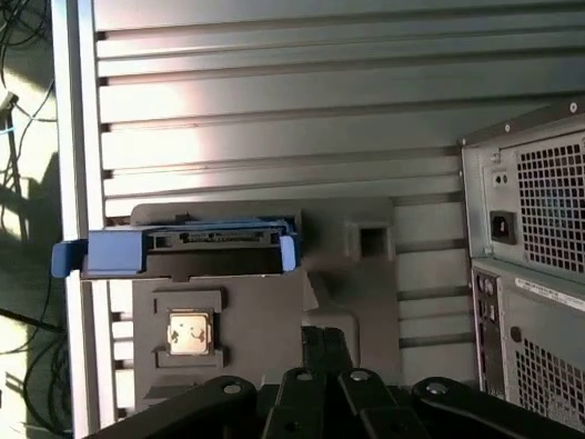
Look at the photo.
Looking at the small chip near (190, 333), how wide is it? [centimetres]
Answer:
roughly 3.5 centimetres
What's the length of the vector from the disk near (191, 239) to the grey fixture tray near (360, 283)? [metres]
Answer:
roughly 0.192 metres
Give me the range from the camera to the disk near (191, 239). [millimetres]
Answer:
roughly 216 millimetres
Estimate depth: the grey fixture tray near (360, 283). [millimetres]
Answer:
roughly 366 millimetres
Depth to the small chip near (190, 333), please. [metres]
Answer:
roughly 0.346 metres
